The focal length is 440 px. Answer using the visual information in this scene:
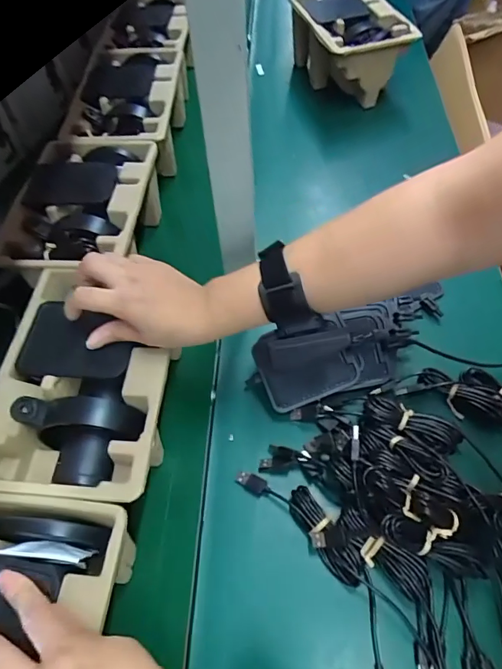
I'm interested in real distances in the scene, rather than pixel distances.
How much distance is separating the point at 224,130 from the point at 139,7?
0.42m

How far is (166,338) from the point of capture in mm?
377

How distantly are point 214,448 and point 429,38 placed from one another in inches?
47.84

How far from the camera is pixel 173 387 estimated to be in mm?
486

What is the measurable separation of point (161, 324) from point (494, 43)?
2.981 feet

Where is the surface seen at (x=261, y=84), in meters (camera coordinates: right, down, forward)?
(0.020, -0.479, 0.840)

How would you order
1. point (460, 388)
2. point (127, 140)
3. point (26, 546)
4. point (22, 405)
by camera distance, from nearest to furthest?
point (26, 546) < point (22, 405) < point (460, 388) < point (127, 140)

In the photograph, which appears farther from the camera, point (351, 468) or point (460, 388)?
point (460, 388)

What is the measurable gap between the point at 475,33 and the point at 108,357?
914 mm

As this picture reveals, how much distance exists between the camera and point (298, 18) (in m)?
0.71

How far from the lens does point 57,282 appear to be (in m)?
0.45

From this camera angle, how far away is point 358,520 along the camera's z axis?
38.7 centimetres

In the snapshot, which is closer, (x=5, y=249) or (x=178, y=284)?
(x=178, y=284)

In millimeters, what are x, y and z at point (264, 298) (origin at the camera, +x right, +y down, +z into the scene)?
(11, -29, 346)

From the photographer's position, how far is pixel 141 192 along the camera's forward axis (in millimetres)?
514

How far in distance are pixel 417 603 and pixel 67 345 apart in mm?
372

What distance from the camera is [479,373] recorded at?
17.85 inches

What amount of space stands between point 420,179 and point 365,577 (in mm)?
317

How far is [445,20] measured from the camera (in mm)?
1120

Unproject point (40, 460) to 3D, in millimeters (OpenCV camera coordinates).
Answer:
(-191, 114, 398)

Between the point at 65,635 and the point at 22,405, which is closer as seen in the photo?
the point at 65,635

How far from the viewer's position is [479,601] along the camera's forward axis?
36.1cm

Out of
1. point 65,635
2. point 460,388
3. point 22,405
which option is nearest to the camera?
point 65,635
